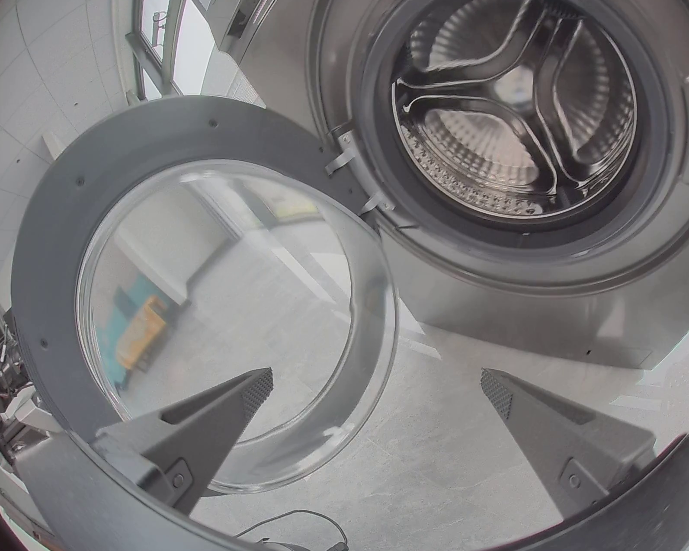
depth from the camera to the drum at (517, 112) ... 28.3 centimeters.
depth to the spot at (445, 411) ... 42.9 centimeters.
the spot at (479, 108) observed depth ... 32.7 centimeters.
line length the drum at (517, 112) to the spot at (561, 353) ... 48.6 centimeters.
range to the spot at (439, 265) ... 35.2 centimeters.
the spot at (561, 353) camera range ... 31.2 centimeters.
